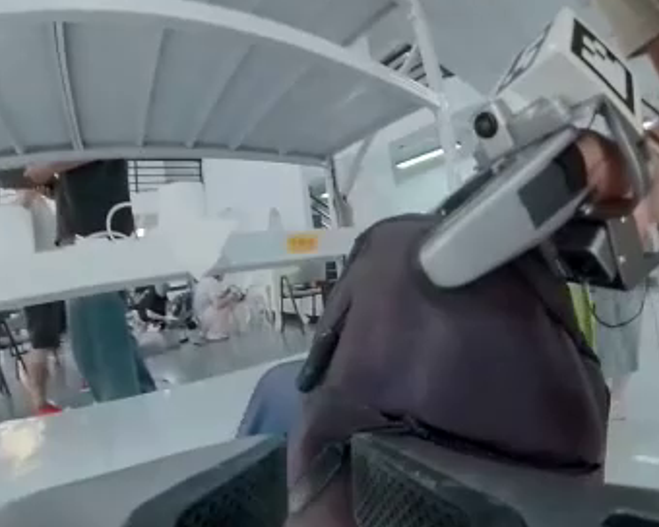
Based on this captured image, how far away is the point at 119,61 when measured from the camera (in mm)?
466

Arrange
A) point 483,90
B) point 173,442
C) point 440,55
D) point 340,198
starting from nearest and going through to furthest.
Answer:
point 173,442 < point 340,198 < point 440,55 < point 483,90

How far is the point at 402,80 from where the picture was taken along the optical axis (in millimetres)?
717

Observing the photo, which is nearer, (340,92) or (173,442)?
(173,442)

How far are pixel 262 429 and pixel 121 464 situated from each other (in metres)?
0.361

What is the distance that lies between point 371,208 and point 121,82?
97.9 cm

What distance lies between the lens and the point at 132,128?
28.58 inches

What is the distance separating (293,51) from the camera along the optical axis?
534 millimetres

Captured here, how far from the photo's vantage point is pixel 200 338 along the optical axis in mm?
3201

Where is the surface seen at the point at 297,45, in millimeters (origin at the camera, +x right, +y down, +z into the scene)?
(-58, -434, 516)

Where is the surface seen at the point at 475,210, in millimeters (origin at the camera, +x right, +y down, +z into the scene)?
(59, -22, 113)

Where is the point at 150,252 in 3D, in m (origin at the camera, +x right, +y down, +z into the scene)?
(-0.232, -0.018, 0.344)

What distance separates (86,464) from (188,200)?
58.4 centimetres

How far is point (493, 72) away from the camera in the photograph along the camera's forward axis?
273.6cm

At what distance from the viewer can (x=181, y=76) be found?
1.927ft

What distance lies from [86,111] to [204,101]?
314 mm

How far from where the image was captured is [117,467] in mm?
413

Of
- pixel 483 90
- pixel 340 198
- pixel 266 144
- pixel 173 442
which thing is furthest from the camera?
pixel 483 90

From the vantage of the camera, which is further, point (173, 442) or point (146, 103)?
point (146, 103)

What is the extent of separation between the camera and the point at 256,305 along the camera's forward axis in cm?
353.8

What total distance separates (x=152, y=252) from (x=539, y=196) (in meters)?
0.397

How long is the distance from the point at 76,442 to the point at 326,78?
3.635ft

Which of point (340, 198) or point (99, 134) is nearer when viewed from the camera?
point (99, 134)
